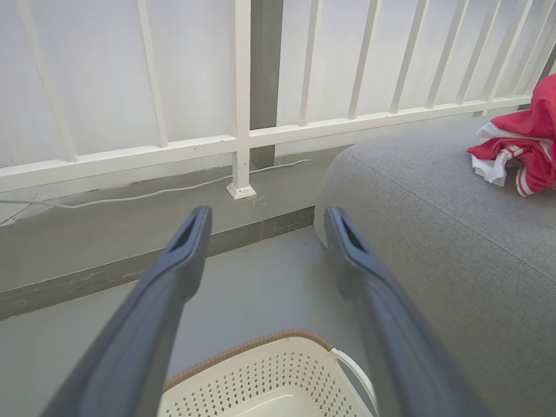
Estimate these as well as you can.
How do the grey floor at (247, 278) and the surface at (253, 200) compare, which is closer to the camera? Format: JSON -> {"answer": "grey floor at (247, 278)"}
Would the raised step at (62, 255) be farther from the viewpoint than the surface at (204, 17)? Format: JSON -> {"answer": false}
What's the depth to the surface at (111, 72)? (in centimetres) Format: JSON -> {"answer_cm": 70.9}
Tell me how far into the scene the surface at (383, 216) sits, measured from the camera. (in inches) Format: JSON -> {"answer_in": 18.9}
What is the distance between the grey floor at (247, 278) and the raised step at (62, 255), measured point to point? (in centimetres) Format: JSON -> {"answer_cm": 41.9}
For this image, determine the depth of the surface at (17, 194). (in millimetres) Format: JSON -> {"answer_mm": 668}
